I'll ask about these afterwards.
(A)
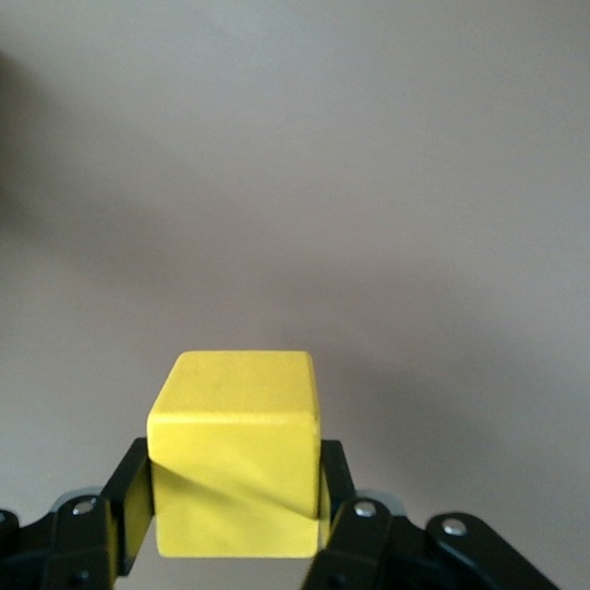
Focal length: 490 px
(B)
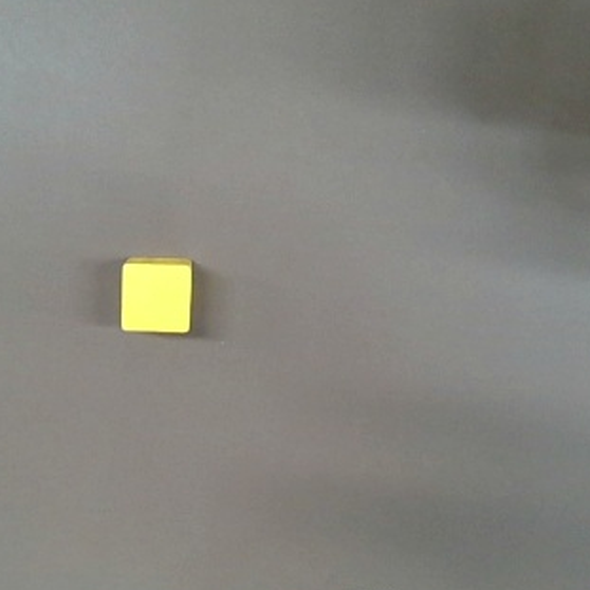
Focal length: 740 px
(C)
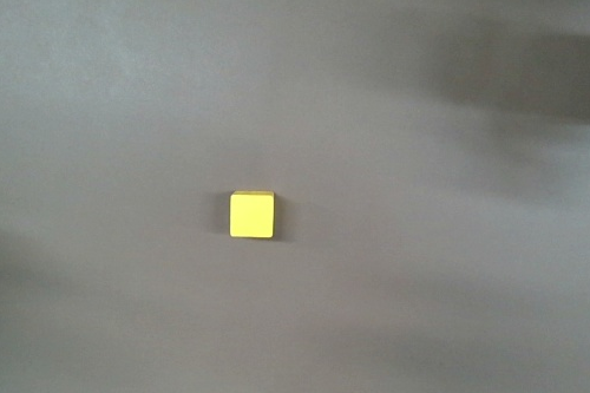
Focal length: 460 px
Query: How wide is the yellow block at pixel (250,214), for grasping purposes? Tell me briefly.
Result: 5.2 centimetres
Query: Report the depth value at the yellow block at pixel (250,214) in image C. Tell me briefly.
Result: 52.9 centimetres or so.
